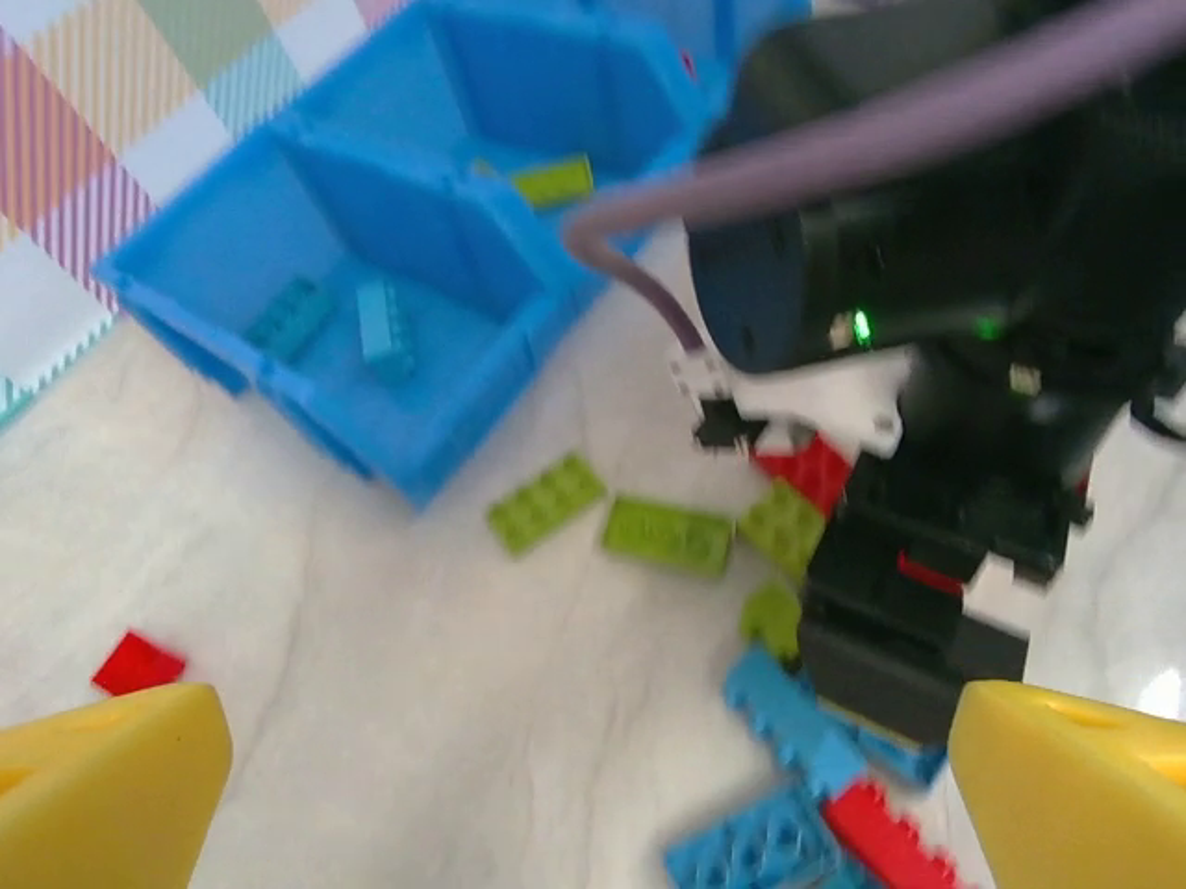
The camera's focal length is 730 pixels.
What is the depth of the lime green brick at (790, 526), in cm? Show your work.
True span ~ 3.5 cm
Endpoints: (766, 555), (811, 503)
Span in the image = sqrt((811 - 766)**2 + (555 - 503)**2) = 69 px
Depth = focal length * true span / span in the image = 730 * 3.5 / 69 = 37.0 cm
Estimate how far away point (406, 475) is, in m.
0.370
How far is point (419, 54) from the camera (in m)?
0.537
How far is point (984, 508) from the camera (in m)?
0.209
